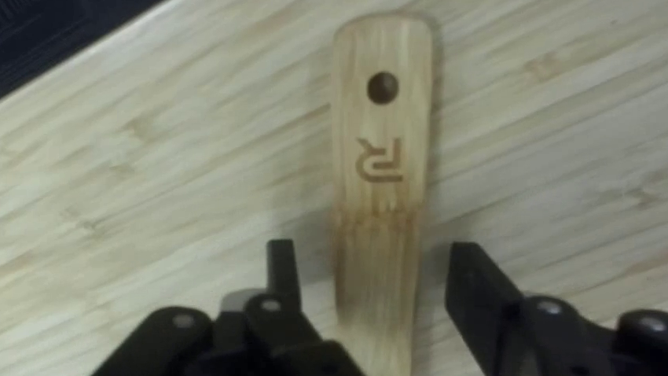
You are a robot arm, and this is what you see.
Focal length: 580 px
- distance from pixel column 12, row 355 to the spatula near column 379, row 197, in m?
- About 0.145 metres.
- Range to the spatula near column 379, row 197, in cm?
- About 15.4 centimetres.
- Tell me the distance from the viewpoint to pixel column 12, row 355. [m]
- About 0.194 metres.
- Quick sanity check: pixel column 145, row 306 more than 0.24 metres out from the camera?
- Nope.
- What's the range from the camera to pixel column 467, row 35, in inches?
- About 6.1 inches.
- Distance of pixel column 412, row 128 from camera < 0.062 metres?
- Nope.
